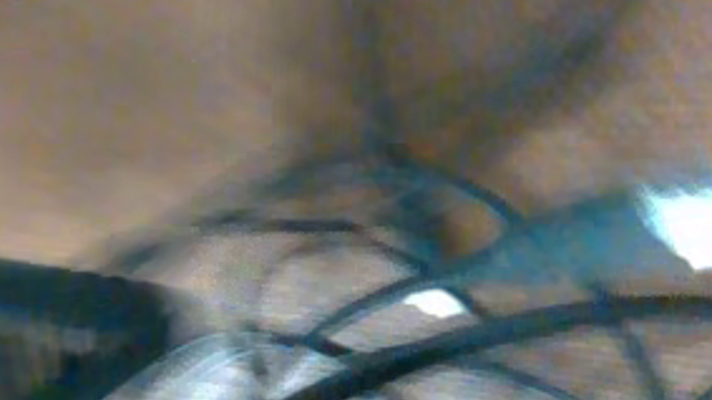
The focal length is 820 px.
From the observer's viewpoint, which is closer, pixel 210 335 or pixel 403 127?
pixel 403 127

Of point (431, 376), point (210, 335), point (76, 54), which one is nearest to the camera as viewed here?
point (431, 376)

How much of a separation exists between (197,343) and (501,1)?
0.143 meters

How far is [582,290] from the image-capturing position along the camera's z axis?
203mm

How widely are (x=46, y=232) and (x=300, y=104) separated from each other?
138 millimetres

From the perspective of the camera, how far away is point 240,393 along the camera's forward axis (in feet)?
0.860

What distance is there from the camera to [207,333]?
0.270m

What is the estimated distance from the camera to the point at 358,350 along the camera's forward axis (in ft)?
0.779

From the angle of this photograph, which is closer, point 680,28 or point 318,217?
point 680,28

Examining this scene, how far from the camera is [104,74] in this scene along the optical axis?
0.298 m

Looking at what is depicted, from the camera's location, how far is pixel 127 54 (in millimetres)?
290

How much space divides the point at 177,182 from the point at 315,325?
73 mm

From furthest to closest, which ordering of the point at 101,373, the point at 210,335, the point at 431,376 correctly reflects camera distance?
the point at 210,335 → the point at 431,376 → the point at 101,373

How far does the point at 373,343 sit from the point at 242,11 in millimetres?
110

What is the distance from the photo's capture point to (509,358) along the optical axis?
0.213m

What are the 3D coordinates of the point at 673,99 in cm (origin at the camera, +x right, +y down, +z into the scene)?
(6.5, -2.1, 19.3)

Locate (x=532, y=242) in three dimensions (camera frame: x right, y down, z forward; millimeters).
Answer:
(41, 11, 210)

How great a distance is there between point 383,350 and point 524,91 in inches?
3.06

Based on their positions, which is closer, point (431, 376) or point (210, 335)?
point (431, 376)

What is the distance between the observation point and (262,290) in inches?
10.12

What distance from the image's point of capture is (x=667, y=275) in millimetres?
193

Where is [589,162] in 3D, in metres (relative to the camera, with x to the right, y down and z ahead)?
(0.052, -0.008, 0.202)

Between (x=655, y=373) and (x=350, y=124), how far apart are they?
0.327 feet
